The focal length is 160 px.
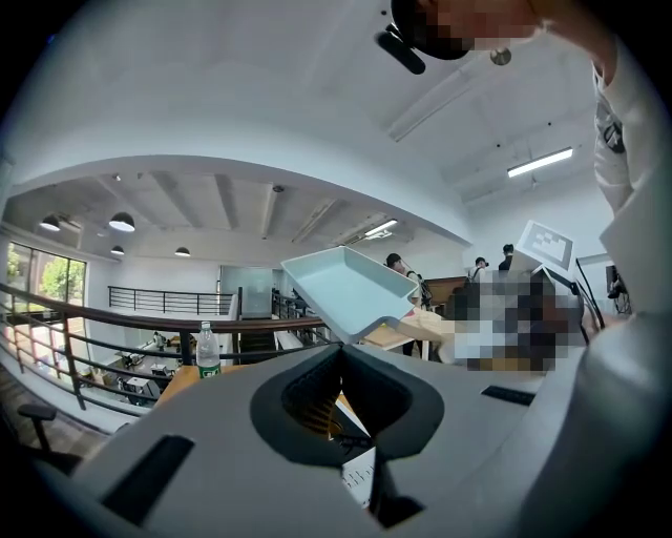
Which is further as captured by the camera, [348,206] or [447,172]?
[348,206]

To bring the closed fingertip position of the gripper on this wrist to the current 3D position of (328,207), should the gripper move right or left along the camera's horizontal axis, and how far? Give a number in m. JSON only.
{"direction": "left", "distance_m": 0.253}

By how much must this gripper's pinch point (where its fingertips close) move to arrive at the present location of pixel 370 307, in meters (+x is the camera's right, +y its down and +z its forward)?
(0.046, 0.012, 0.147)

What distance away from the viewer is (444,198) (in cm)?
254.7

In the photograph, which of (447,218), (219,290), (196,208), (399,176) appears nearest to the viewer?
(399,176)

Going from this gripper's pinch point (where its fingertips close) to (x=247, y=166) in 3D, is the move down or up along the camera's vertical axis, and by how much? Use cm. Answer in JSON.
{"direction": "up", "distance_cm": 83.9}

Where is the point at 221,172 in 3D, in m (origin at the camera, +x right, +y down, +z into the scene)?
(-0.951, -0.779, 1.008)

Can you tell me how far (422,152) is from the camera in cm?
217.4

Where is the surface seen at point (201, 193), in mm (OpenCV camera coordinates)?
(-3403, -1856, 3017)

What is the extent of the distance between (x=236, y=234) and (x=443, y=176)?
6.486 meters

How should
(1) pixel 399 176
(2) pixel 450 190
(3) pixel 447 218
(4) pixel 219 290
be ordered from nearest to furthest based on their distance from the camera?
(1) pixel 399 176 → (3) pixel 447 218 → (2) pixel 450 190 → (4) pixel 219 290

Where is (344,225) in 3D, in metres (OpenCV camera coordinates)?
(0.249, -1.458, 5.283)

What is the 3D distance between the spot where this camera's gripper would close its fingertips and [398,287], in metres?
0.195

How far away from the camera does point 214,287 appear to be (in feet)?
15.645

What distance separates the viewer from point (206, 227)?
15.150 feet

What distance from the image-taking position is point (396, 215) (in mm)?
1918

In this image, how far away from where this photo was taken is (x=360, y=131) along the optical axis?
1.700m

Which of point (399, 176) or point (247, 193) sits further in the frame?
point (247, 193)

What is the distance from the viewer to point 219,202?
11.506 feet

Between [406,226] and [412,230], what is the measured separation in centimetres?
24.8

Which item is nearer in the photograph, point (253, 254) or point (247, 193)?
point (247, 193)

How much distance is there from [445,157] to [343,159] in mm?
2136

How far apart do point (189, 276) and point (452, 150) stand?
7.790 m

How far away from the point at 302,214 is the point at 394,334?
171.67 inches

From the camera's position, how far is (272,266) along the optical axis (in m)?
5.926

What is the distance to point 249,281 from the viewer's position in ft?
18.583

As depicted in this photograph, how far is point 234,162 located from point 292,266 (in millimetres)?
1224
